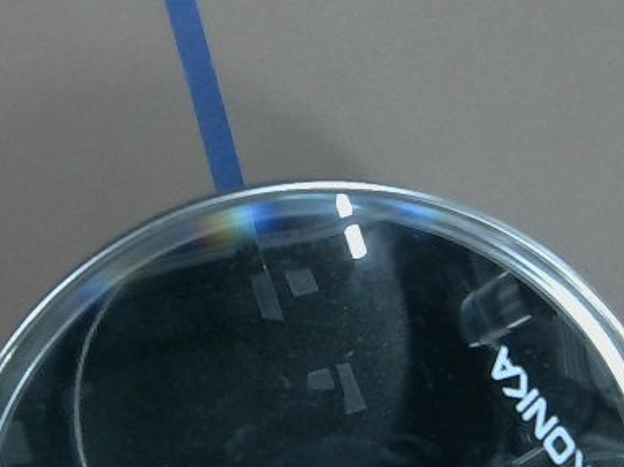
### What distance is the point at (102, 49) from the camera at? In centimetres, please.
The point at (102, 49) sits about 24.6 centimetres away.

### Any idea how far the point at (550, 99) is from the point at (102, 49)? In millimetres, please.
Around 154 millimetres.

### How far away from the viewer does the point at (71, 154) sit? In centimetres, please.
It's about 24.9 centimetres away.

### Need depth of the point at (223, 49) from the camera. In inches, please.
The depth is 9.8 inches.

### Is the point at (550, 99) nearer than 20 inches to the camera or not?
yes

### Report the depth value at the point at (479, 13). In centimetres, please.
Roughly 25.6 centimetres.

